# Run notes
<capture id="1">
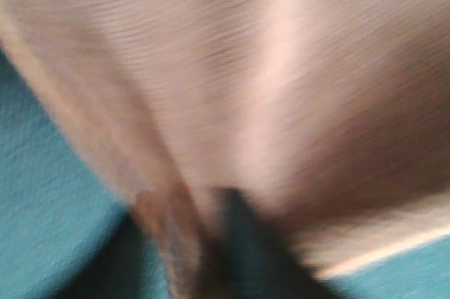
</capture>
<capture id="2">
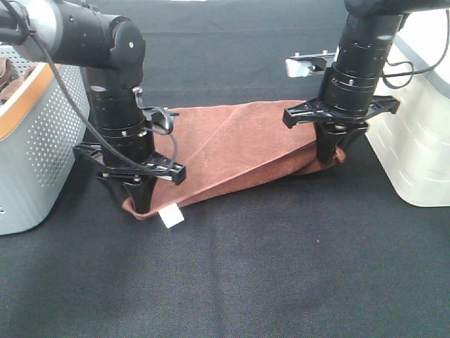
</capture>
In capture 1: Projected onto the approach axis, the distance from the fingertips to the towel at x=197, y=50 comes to 0.4 in.
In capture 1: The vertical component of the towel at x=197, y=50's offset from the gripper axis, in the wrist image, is 1.6 in up.
